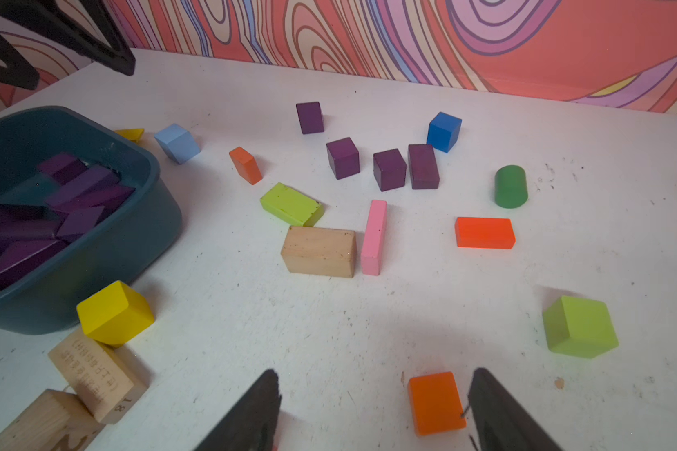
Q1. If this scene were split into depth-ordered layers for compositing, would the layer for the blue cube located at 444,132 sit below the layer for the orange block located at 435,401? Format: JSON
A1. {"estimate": "yes"}

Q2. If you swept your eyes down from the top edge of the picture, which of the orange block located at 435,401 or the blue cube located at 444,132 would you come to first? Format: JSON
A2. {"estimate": "the blue cube"}

